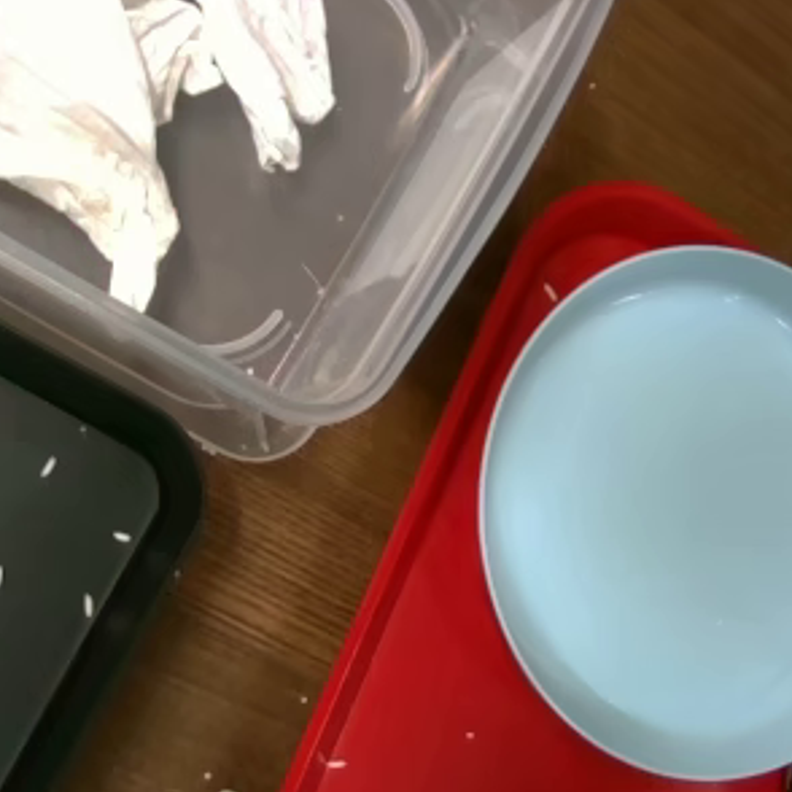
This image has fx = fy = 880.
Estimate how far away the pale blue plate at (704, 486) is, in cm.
30.8
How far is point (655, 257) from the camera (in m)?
0.30
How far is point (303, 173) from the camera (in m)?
0.28
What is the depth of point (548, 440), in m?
0.30
